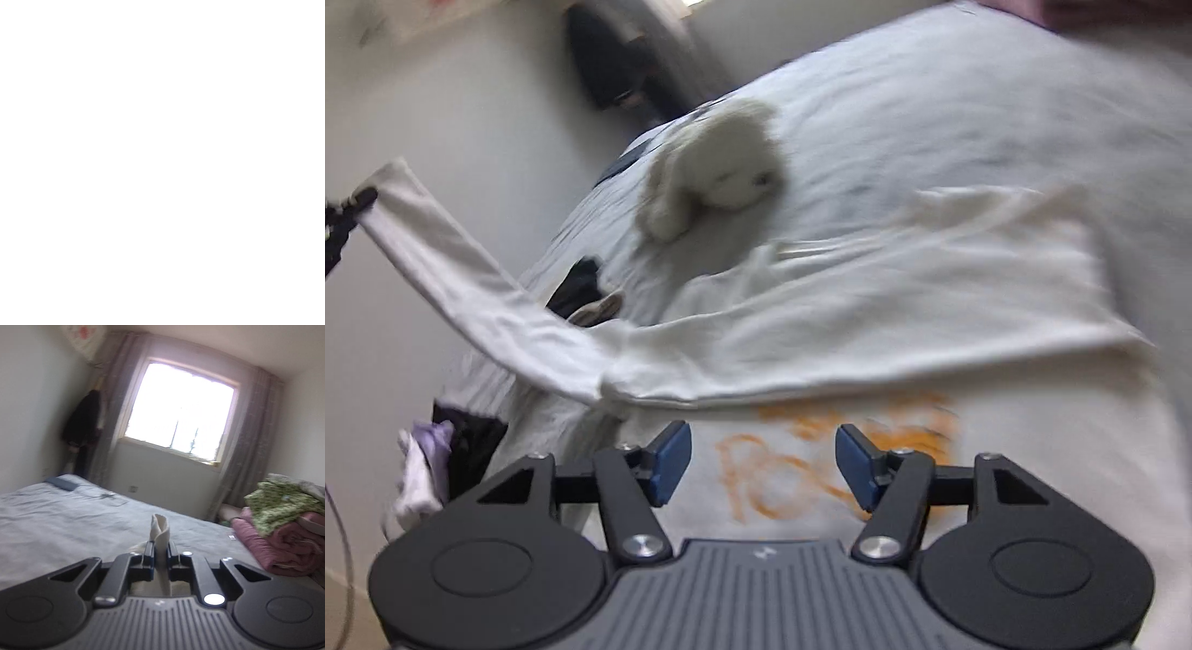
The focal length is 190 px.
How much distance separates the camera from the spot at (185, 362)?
2.20 m
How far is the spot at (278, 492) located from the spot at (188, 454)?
1.59 m
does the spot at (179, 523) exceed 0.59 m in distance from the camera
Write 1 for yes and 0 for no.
1
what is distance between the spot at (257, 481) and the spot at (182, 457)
1.07 m
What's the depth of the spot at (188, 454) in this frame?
2.53 m
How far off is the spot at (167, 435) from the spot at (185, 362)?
1.14 m
